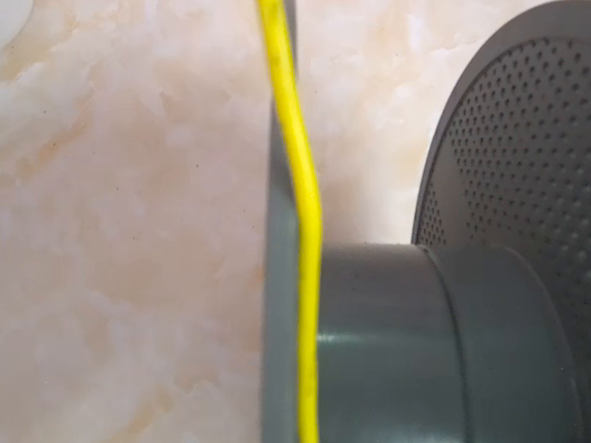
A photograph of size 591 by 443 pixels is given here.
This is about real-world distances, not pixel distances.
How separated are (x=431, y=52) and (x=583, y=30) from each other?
21.0 cm

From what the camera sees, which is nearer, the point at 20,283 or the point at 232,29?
the point at 20,283

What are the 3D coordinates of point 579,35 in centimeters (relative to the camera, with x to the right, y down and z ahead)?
(5.8, -3.6, 10.4)

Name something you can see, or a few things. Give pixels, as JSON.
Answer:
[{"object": "hub", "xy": [428, 399]}]

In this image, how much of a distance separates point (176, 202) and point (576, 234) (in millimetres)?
210

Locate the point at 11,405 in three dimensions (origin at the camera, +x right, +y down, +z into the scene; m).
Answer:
(-0.143, 0.086, 0.245)

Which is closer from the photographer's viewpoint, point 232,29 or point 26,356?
point 26,356

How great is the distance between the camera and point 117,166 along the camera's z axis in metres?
0.273

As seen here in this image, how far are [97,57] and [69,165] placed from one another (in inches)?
2.49

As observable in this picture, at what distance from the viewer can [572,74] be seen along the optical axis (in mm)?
106

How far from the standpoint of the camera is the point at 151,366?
255 mm

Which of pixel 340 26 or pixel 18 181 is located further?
pixel 340 26

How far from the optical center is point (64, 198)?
0.267 meters

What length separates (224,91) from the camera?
0.941ft

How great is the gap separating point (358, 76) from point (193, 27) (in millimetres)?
103

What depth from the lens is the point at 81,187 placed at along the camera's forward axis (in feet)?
0.881

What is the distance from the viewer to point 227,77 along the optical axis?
28.9cm

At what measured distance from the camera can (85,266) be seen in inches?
10.28
